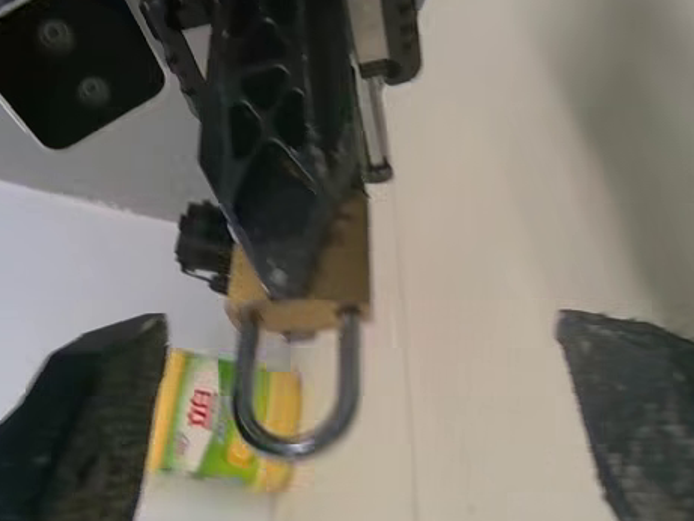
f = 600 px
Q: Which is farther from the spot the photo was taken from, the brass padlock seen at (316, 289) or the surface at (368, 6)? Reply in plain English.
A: The surface at (368, 6) lies farther out.
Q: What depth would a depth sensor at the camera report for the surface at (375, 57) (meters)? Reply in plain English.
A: 0.136 m from the camera.
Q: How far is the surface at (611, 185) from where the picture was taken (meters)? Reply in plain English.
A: 0.240 m, roughly.
